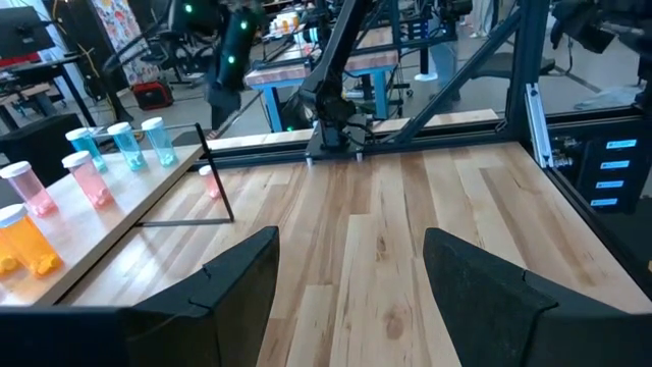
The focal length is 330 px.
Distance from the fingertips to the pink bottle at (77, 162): 379 mm.
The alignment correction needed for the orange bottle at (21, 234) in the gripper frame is 264 mm to the left and 75 mm down.
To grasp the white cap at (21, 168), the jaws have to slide left.
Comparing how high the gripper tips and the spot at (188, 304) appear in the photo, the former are higher.
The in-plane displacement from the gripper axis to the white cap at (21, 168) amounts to 352 mm to the left and 50 mm down.
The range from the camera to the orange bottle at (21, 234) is 271 mm.
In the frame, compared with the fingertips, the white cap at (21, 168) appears higher.
